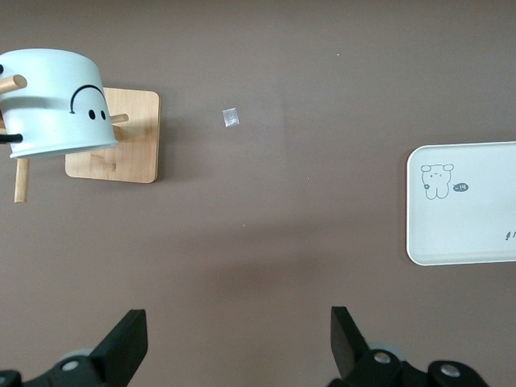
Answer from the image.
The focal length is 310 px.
[INFO] the cup at (56,100) distance (gripper tips): 9.8 in.
